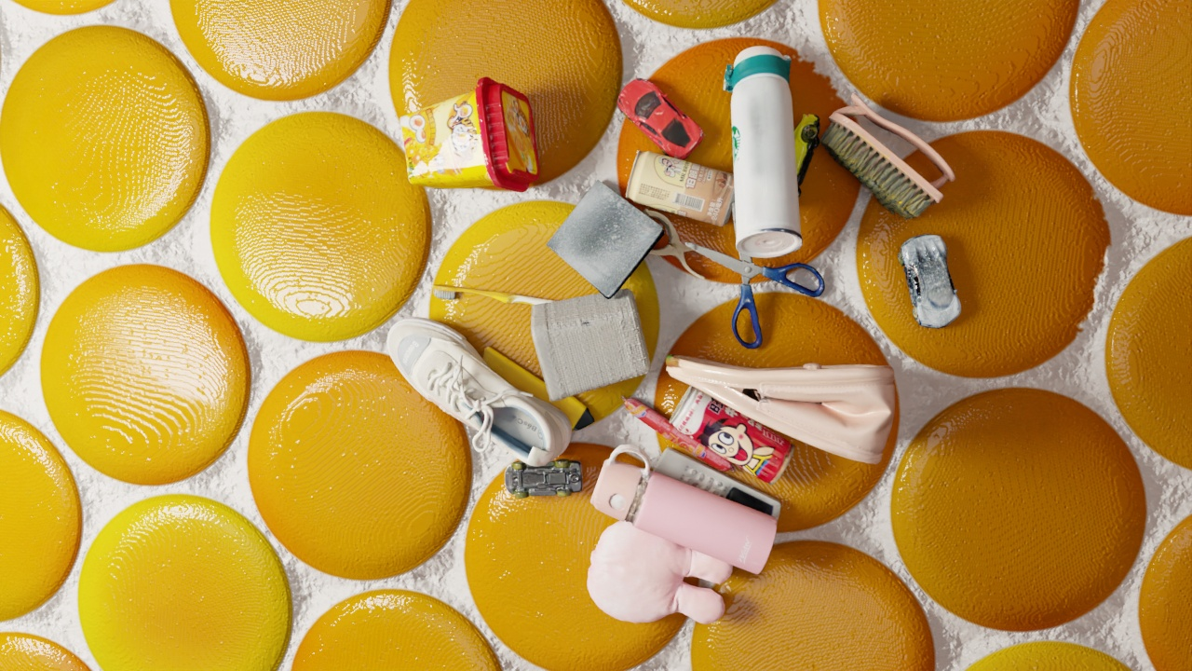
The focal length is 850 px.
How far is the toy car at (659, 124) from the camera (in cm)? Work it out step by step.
Edges: (624, 85), (692, 150)
Physical size across the view ≈ 10.5 cm
Size in the image = √((692 − 624)² + (150 − 85)²) = 94 px
Distance from the camera = focal length × physical size ÷ size in the image = 850 × 10.5 ÷ 94 = 94.9 cm
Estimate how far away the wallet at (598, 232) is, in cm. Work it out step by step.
Edges: (632, 204), (578, 273)
Physical size across the view ≈ 9.7 cm
Size in the image = √((632 − 578)² + (273 − 204)²) = 88 px
Distance from the camera = focal length × physical size ÷ size in the image = 850 × 9.7 ÷ 88 = 93.7 cm
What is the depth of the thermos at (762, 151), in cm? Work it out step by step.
Edges: (756, 46), (769, 258)
Physical size across the view ≈ 22.3 cm
Size in the image = √((769 − 756)² + (258 − 46)²) = 212 px
Distance from the camera = focal length × physical size ÷ size in the image = 850 × 22.3 ÷ 212 = 89.4 cm
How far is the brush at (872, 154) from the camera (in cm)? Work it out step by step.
Edges: (838, 109), (934, 203)
Physical size across the view ≈ 14.5 cm
Size in the image = √((934 − 838)² + (203 − 109)²) = 134 px
Distance from the camera = focal length × physical size ÷ size in the image = 850 × 14.5 ÷ 134 = 92.0 cm
